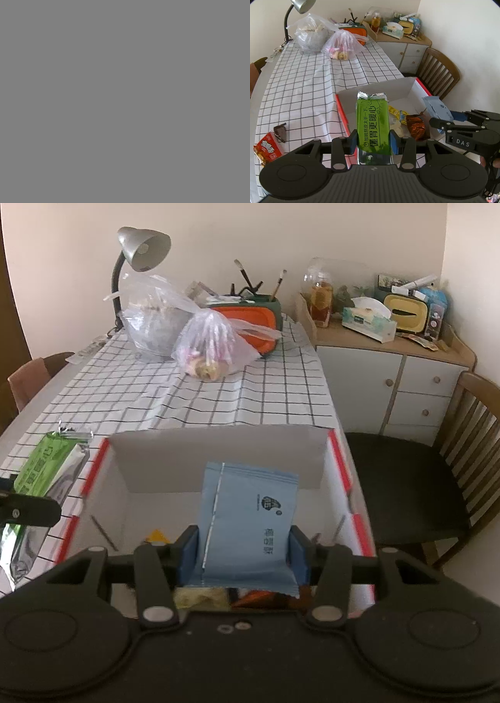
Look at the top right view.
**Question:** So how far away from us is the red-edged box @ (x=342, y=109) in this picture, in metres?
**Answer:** 0.266

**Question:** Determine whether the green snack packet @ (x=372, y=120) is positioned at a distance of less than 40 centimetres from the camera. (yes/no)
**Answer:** yes

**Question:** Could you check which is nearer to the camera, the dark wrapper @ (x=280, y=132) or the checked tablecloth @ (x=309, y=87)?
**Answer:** dark wrapper

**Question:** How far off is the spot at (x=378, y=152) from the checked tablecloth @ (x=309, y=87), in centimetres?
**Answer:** 41.4

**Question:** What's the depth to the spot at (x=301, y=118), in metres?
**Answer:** 0.336

